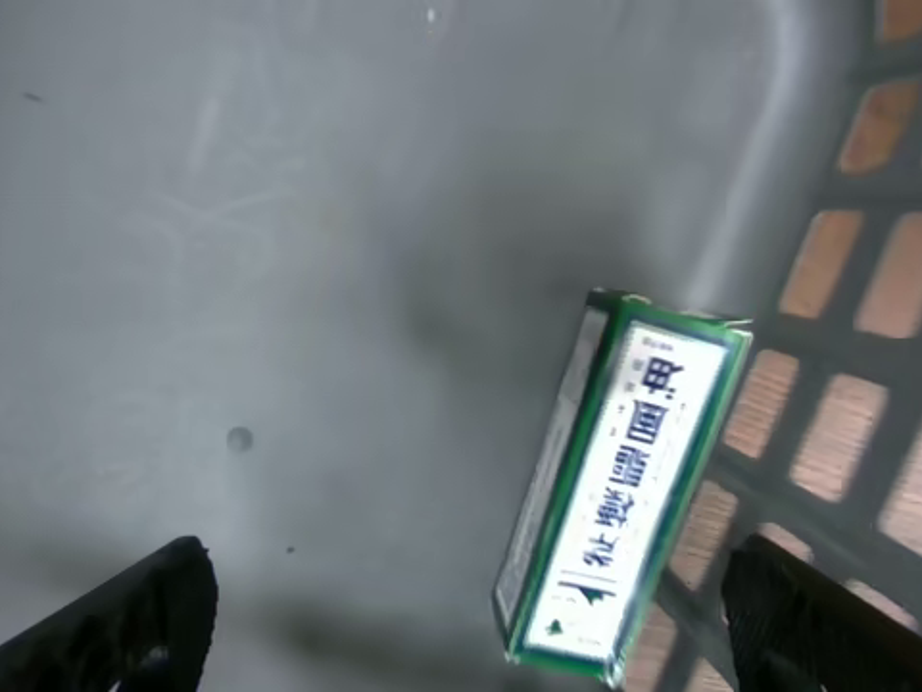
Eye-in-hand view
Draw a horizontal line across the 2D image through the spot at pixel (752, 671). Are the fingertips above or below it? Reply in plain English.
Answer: The fingertips appear above the spot at pixel (752, 671) in the 2D image.
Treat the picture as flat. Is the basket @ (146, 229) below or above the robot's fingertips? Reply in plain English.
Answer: The basket @ (146, 229) appears above the robot's fingertips in the picture.
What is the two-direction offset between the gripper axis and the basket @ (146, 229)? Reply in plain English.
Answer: To line the gripper up with the basket @ (146, 229) in its own frame, it should move 8 cm to the left and 3 cm up.
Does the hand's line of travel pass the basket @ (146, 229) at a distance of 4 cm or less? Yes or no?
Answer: no
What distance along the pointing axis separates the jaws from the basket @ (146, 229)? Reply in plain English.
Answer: Projected onto the approach axis, the distance from the fingertips to the basket @ (146, 229) comes to 7 cm.
